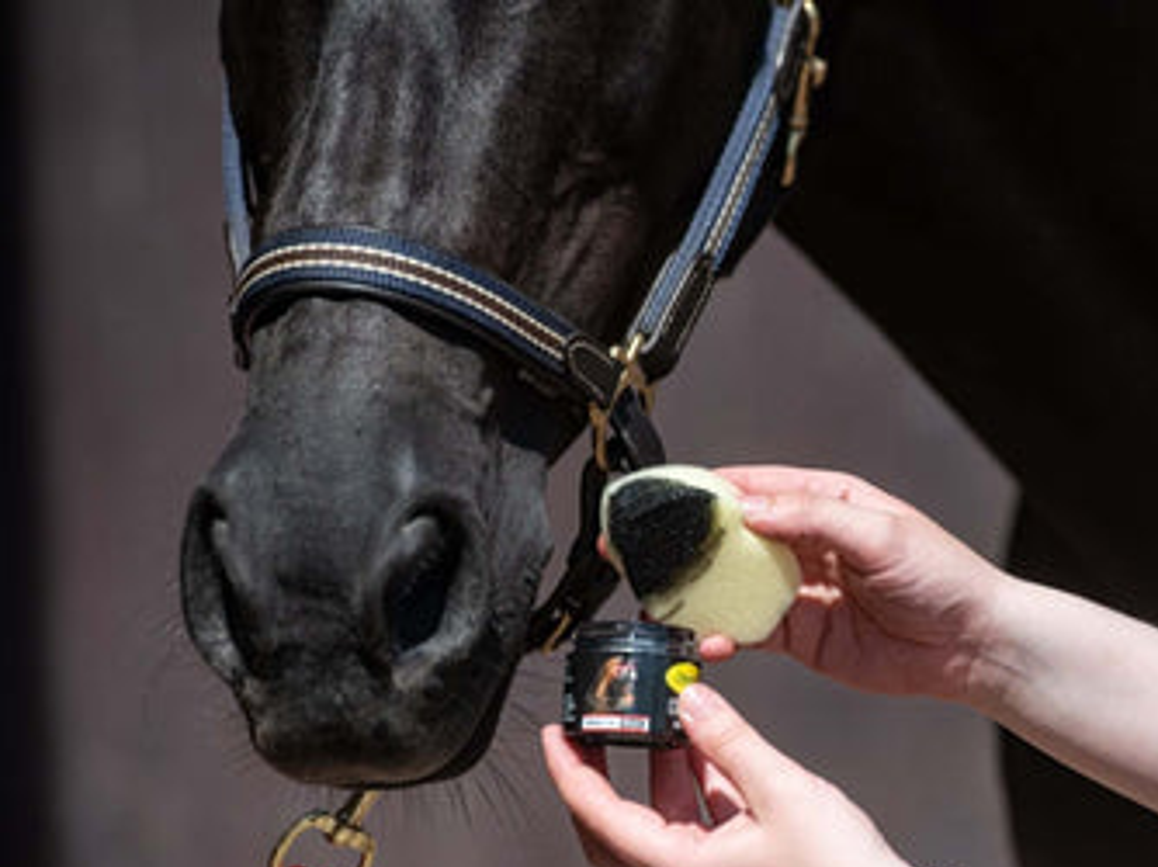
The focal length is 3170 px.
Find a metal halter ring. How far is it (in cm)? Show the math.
Location: (618, 390)
Opposite edges: (598, 462), (643, 334)
Apparent span = √((643 - 598)² + (462 - 334)²) = 136 px
True span ≈ 6.3 cm
Depth = focal length · true span / apparent span = 3170 · 6.3 / 136 = 146.8 cm
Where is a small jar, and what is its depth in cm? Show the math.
Location: (629, 681)
Opposite edges: (566, 733), (688, 629)
Apparent span = √((688 - 566)² + (733 - 629)²) = 160 px
True span ≈ 6.4 cm
Depth = focal length · true span / apparent span = 3170 · 6.4 / 160 = 126.8 cm
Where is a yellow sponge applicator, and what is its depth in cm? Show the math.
Location: (695, 553)
Opposite edges: (611, 483), (778, 622)
Apparent span = √((778 - 611)² + (622 - 483)²) = 217 px
True span ≈ 9.0 cm
Depth = focal length · true span / apparent span = 3170 · 9.0 / 217 = 131.5 cm
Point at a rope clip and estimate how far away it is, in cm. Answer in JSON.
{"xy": [334, 837], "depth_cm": 132.5}
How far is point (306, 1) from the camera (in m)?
1.429
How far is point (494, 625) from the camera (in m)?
1.359
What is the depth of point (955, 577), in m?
1.335
